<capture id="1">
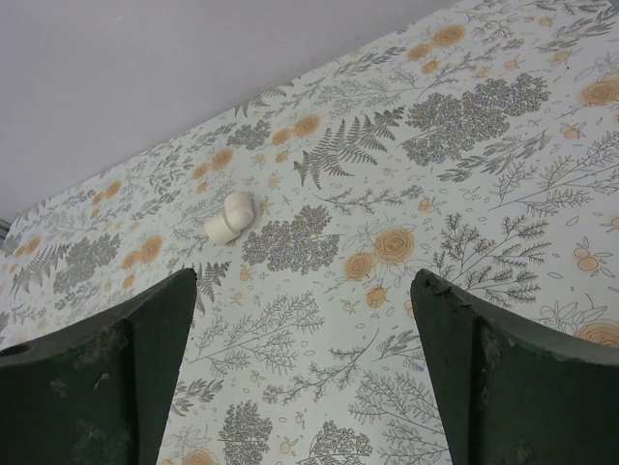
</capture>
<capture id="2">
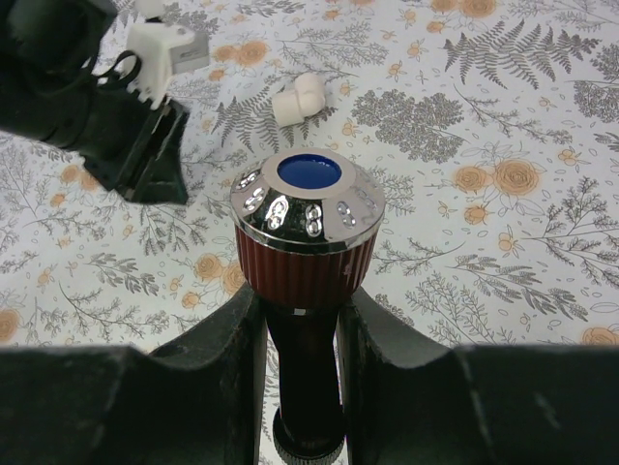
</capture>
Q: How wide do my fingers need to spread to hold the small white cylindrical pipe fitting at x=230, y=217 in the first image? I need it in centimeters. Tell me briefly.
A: I'd put it at 3.5 centimetres.
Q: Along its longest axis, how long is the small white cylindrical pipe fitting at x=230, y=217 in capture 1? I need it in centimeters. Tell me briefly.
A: Roughly 7.3 centimetres.
